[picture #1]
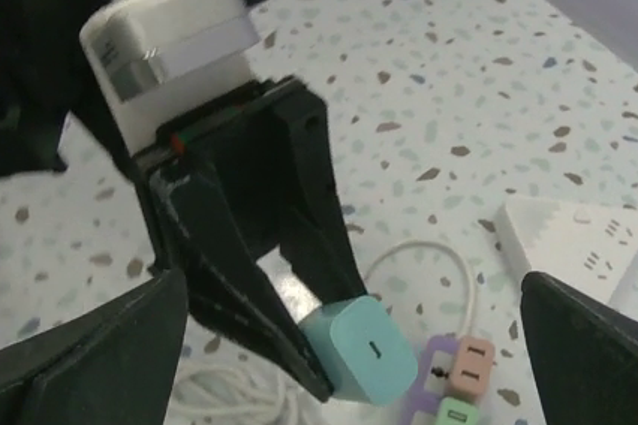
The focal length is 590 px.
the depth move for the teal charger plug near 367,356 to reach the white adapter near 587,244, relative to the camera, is farther
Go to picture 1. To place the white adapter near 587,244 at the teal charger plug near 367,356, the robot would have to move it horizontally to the left in the image.
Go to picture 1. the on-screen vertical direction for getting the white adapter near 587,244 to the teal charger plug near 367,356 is down
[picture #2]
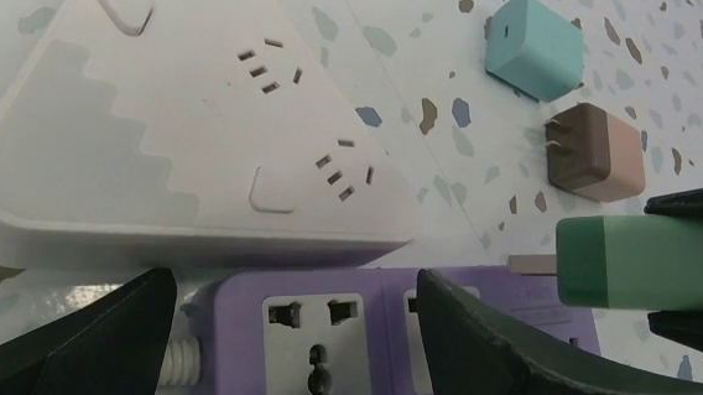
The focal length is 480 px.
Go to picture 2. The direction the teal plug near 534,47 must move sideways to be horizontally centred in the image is left.
